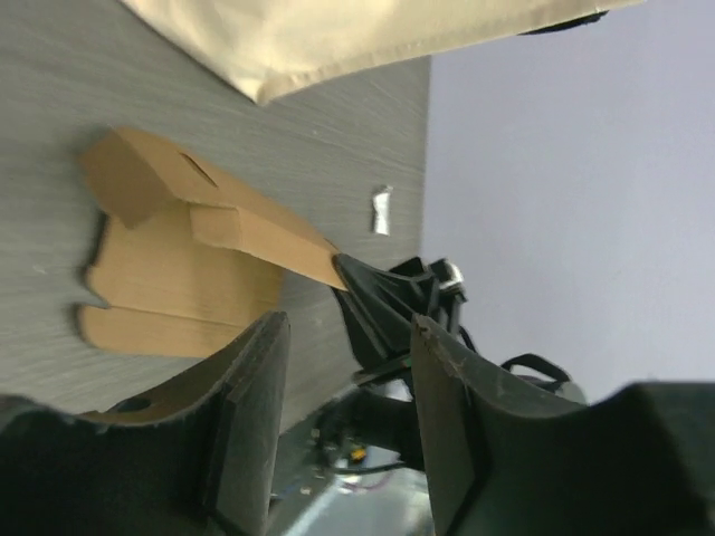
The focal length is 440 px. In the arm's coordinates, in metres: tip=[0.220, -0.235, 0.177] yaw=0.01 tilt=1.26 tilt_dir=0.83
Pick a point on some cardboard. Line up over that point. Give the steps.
Cardboard: at (172, 298)
Where the gripper would land: (54, 291)
Offset right in the picture ≈ 0.073 m
Offset up in the picture ≈ -0.015 m
Picture right, in the arm's axes = (cos(yaw), sin(yaw)) = (cos(0.01), sin(0.01)) = (1.000, 0.010)
Picture up, in the arm's axes = (-sin(yaw), cos(yaw)) = (-0.010, 1.000)
Move = offset right × picture right + offset up × picture up = 0.073 × (1.000, 0.010) + (-0.015) × (-0.010, 1.000) = (0.073, -0.014) m
Target = tip + move = (0.220, -0.235) + (0.073, -0.014) = (0.293, -0.249) m
Distance to move = √(0.073² + (-0.014)²) = 0.074 m
Lined up before moving (within 0.02 m)? 0.074 ≥ 0.02, so no
